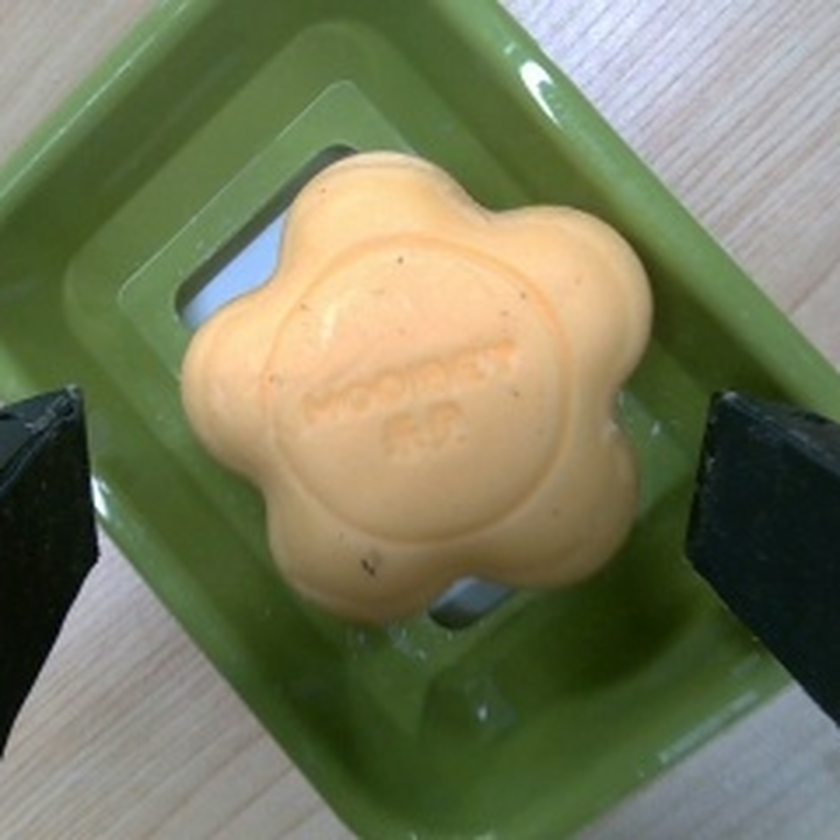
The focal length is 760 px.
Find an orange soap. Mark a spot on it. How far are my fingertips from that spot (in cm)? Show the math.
Where the fingertips would meet: pixel (383, 434), depth ≈ 11.2 cm
Orange soap: pixel (414, 386), depth ≈ 9.1 cm
Ahead = object depth − fingertip depth = 9.1 − 11.2 = -2.1 cm
Right of the fingertips ≈ 0.2 cm
Down from the fingertips ≈ -0.6 cm
Straight-line distance = √(ahead² + right² + down²) = √((-2.1)² + 0.2² + (-0.6)²) = 2.2 cm
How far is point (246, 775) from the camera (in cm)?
15.1
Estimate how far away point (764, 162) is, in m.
0.128
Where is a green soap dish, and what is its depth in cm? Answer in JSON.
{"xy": [99, 229], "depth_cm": 12.9}
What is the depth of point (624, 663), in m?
0.114
